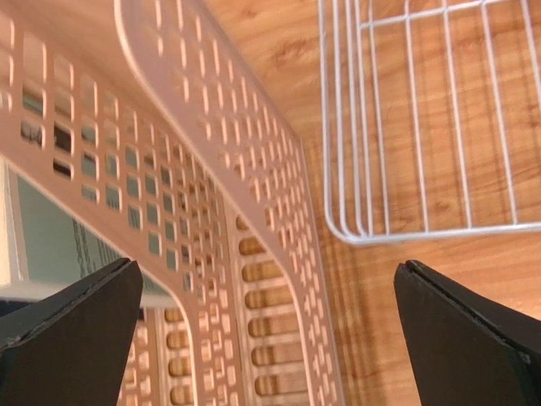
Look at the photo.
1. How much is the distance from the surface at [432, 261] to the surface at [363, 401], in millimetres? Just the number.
122
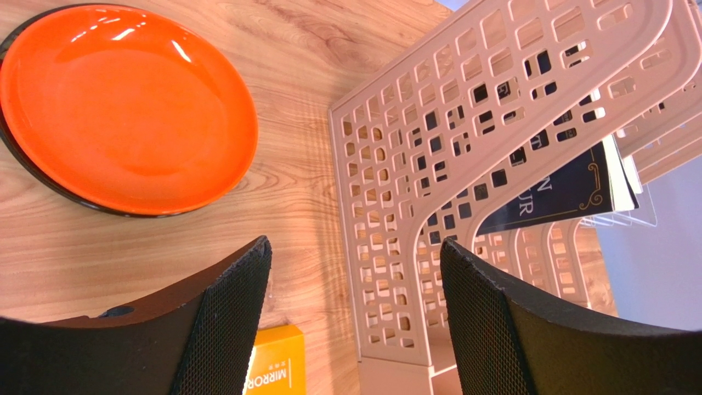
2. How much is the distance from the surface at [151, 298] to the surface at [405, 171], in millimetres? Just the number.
232
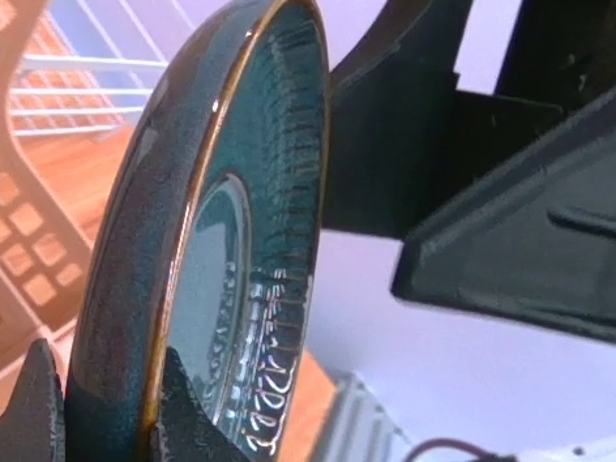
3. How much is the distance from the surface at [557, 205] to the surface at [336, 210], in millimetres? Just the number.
82
